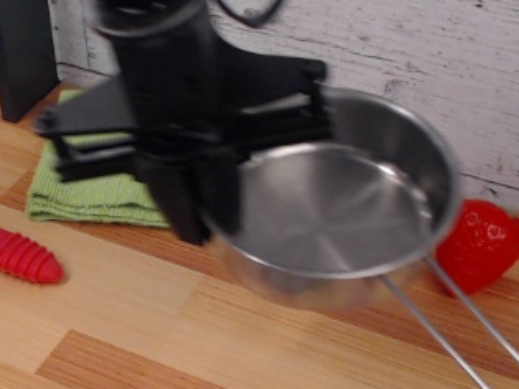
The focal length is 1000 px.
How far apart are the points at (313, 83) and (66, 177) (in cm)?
9.7
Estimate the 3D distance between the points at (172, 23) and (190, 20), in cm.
0.6
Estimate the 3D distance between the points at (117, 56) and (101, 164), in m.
0.054
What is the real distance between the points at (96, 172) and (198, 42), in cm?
7.2
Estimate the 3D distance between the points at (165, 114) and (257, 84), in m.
0.033
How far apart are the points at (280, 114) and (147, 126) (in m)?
0.049
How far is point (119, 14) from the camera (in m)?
0.306
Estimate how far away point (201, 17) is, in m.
0.328
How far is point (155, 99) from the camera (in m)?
0.333
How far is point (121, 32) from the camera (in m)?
0.303
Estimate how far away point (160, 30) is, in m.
0.302
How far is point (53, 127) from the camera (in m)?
0.351
